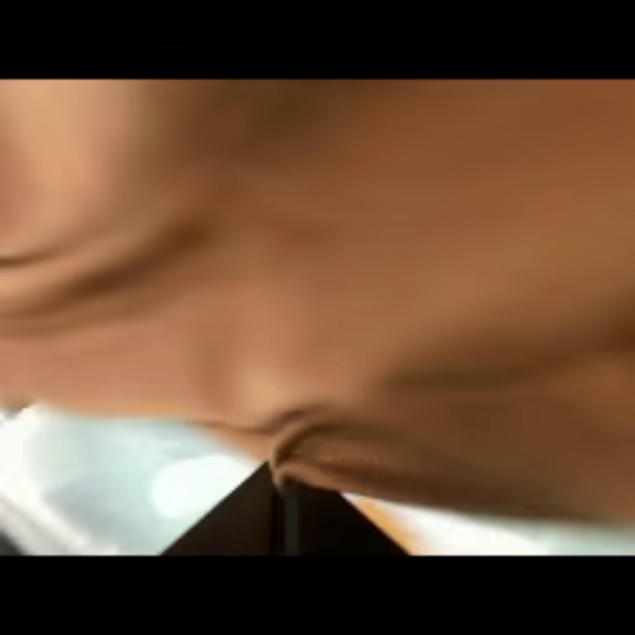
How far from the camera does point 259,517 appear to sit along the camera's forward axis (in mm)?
149

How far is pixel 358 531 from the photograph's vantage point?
0.142m

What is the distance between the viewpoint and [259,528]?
143mm
